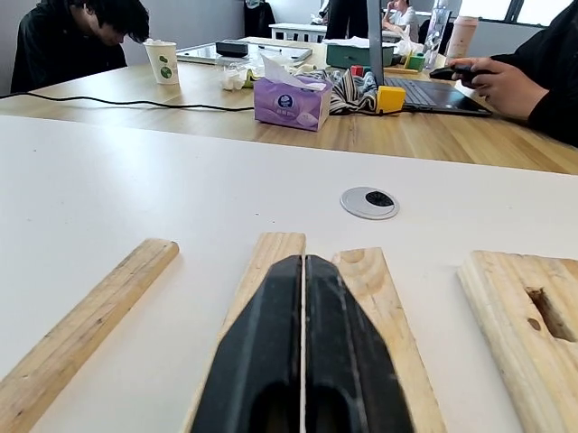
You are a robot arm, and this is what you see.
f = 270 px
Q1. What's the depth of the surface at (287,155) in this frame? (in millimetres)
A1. Maybe 345 millimetres.

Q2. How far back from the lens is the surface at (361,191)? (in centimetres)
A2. Roughly 28.7 centimetres from the viewpoint.

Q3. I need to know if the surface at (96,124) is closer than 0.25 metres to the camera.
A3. No.

